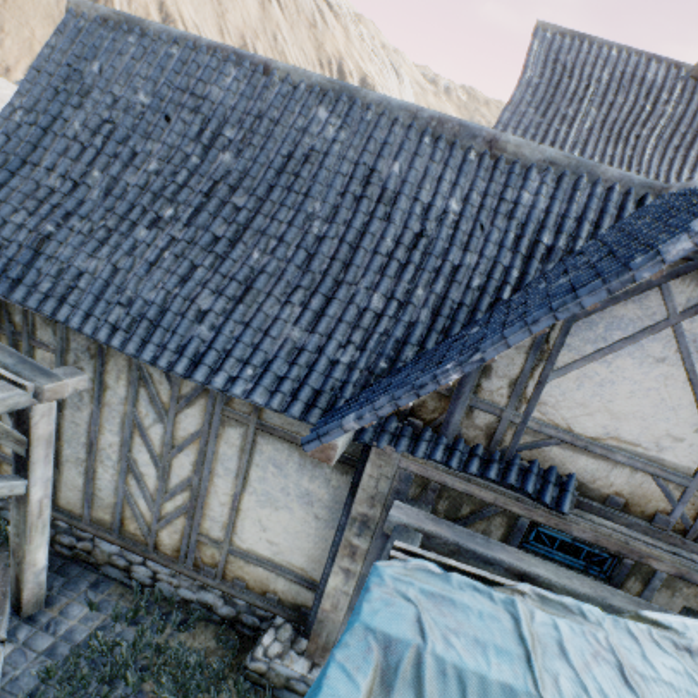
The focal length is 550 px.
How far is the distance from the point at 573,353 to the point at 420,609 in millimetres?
2568

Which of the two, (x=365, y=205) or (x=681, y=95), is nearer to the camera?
(x=365, y=205)

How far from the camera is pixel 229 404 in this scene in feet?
20.3

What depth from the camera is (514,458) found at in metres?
5.08

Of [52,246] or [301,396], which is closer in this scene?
[301,396]

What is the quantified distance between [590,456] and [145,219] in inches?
212

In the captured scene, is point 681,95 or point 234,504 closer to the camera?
point 234,504

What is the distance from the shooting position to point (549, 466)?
504cm

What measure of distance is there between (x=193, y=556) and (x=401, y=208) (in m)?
4.94

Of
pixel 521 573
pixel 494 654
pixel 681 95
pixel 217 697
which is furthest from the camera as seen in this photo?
pixel 681 95

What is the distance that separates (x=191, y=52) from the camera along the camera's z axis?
7.43 metres

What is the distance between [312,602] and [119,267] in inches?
176

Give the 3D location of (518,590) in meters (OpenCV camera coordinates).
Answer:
(1.36, 1.94, 4.12)

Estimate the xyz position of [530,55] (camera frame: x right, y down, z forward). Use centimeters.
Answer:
(463, -730, 1457)

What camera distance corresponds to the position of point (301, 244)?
6.32 metres

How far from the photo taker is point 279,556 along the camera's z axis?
650cm

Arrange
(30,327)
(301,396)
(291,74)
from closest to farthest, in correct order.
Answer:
1. (301,396)
2. (30,327)
3. (291,74)

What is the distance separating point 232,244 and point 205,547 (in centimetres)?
369

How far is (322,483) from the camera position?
6072mm

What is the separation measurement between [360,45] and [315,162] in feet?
264

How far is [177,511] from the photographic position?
266 inches

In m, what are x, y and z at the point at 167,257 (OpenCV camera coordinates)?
(-1.95, -0.96, 6.29)

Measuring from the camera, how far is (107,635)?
6.34m
